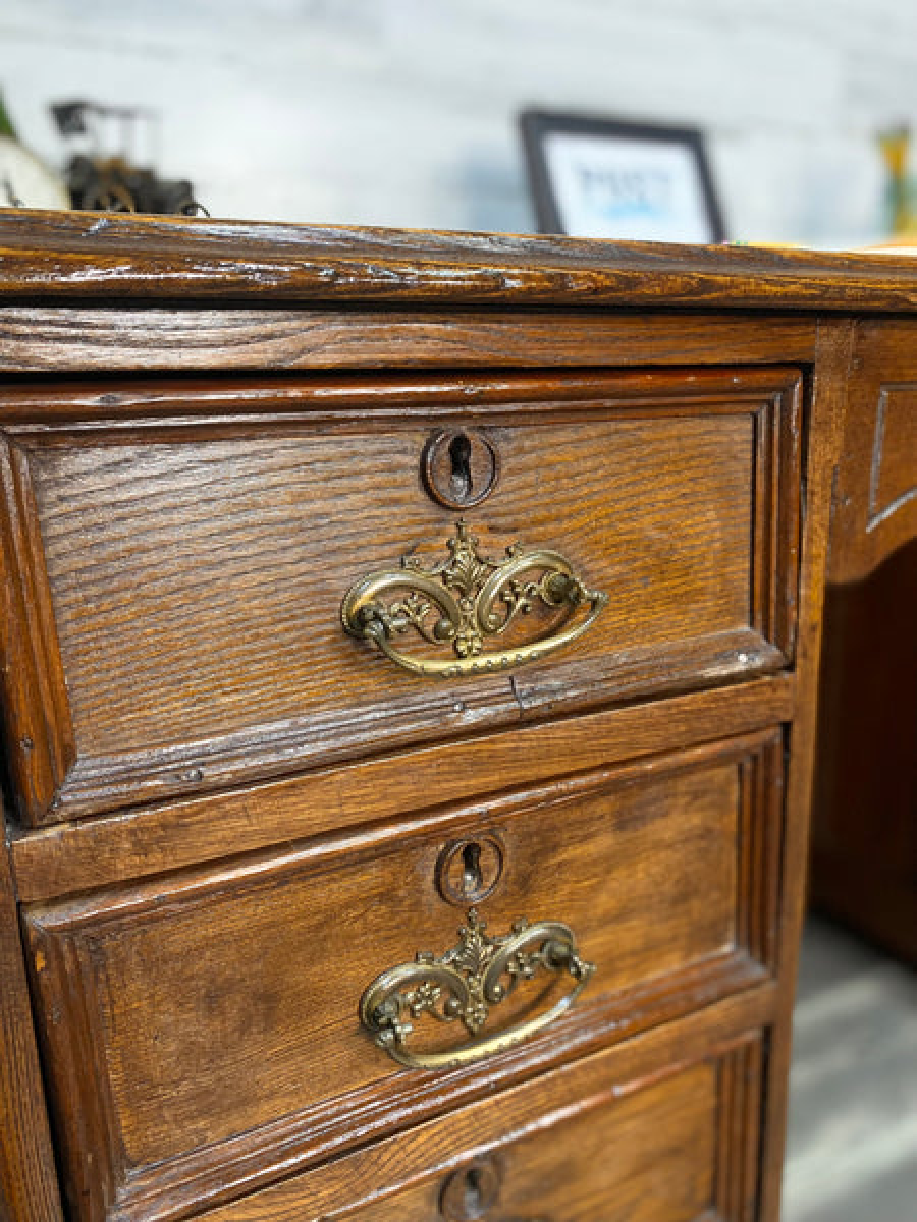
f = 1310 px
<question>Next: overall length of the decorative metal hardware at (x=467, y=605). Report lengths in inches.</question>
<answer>4.2 inches</answer>
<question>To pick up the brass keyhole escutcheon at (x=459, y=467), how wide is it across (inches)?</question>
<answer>1.2 inches</answer>
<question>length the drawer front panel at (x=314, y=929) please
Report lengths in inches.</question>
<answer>12.4 inches</answer>
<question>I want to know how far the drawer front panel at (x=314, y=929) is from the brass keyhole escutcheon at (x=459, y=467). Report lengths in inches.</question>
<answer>7.6 inches</answer>
